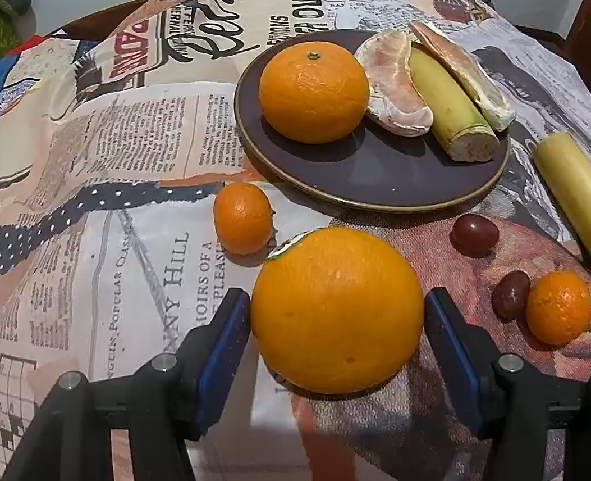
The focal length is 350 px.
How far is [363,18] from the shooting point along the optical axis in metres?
0.36

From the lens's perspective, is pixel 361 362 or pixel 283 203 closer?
pixel 361 362

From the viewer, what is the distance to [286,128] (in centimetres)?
18.7

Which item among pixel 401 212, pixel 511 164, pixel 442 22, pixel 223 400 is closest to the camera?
pixel 223 400

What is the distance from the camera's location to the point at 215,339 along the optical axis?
91mm

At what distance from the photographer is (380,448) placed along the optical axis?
115 mm

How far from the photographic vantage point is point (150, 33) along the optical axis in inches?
12.27

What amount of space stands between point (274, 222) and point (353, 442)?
113 millimetres

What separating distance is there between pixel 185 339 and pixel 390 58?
0.725 ft

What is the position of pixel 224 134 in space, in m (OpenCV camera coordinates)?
(-0.047, -0.067, 0.213)

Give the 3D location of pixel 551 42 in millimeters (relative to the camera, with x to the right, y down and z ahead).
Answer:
(1668, -1284, 1527)

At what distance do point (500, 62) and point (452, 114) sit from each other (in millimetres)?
177

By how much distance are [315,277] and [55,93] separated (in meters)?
0.32

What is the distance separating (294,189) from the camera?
19.0 centimetres

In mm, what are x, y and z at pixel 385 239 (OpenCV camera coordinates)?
(46, 0, 173)

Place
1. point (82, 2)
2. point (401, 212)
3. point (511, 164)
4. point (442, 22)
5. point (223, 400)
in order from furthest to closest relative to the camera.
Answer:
point (82, 2) > point (442, 22) > point (511, 164) > point (401, 212) > point (223, 400)

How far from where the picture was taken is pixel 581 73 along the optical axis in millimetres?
1406

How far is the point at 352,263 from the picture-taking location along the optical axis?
0.349 ft

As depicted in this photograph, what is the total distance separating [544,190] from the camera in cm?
18.6

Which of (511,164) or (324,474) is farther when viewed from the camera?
(511,164)

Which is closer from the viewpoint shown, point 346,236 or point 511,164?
point 346,236

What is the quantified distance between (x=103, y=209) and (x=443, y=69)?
23.7 cm

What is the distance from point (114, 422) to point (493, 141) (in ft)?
0.74
